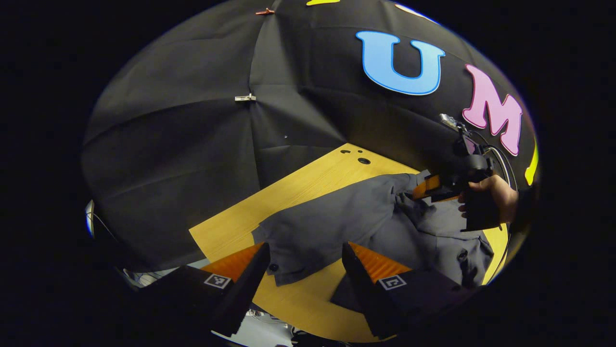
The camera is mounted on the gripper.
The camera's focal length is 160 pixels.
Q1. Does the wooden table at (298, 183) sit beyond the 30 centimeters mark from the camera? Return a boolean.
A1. True

